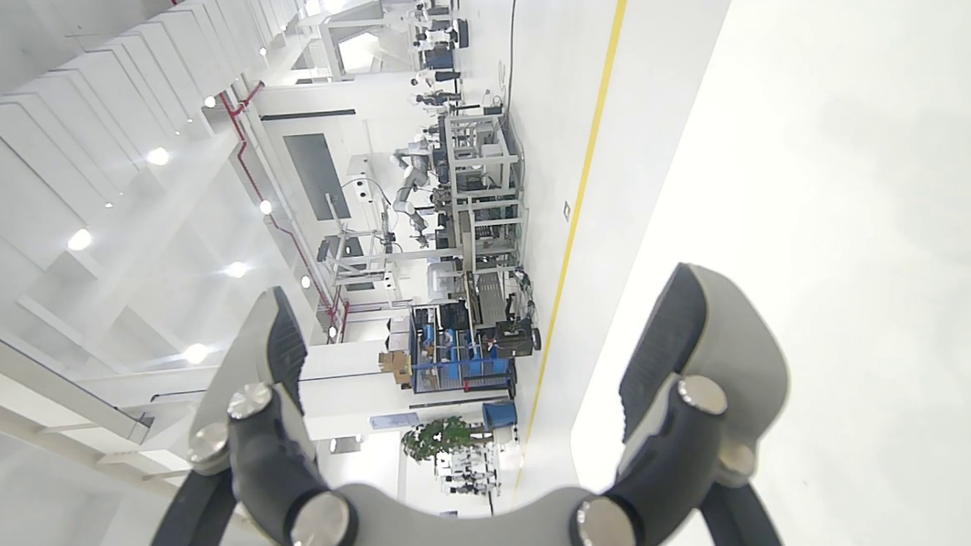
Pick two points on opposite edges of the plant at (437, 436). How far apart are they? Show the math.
Physical size ~ 111.1 cm
Edge pixels: (403, 448), (469, 426)
Apparent size = sqrt((469 - 403)**2 + (448 - 426)**2) = 70 px
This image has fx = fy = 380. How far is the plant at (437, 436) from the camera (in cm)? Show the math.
Distance from the camera = focal length * physical size / apparent size = 380 * 111.1 / 70 = 603.1 cm
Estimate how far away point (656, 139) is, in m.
1.605
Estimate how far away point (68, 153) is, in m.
3.510
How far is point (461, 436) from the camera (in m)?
5.728
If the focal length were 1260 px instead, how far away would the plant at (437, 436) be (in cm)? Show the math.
Distance from the camera = focal length * physical size / apparent size = 1260 * 111.1 / 70 = 1999.8 cm
